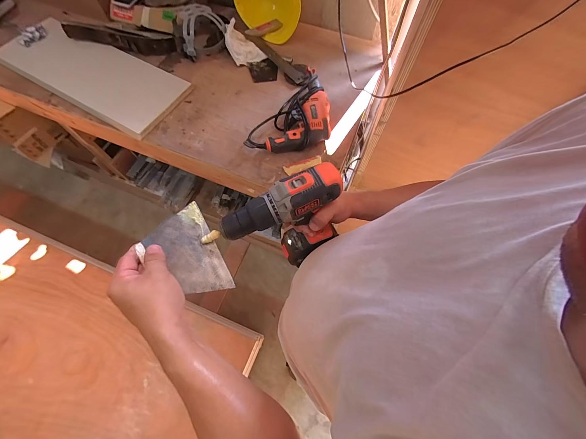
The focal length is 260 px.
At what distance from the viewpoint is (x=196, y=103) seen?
83.8 centimetres

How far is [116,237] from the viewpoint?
4.945 ft

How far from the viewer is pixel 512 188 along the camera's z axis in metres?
0.217

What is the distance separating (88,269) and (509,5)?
142.6 cm

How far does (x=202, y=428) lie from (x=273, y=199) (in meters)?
0.277

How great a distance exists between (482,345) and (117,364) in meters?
1.127

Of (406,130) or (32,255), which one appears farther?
(32,255)

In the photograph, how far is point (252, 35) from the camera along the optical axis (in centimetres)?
95.9

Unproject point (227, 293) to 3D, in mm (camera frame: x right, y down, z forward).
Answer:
(-346, 392, 1364)

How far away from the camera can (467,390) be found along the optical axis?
0.473 ft

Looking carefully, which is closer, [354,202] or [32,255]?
[354,202]

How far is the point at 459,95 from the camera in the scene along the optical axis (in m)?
0.510

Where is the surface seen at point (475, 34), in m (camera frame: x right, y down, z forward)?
(0.297, -0.301, 0.419)

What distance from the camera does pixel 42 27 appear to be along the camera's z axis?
0.928 metres

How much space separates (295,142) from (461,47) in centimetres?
41.0

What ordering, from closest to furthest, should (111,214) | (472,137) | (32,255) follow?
(472,137) → (32,255) → (111,214)

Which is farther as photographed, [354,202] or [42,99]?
[42,99]

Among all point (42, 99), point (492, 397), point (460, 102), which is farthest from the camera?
point (42, 99)

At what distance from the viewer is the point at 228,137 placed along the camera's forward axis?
784 millimetres

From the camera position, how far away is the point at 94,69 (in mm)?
905

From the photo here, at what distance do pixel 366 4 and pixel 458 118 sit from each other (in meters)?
0.605

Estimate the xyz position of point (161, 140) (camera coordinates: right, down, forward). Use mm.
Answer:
(-394, -237, 772)

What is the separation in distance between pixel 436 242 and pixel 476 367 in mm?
112
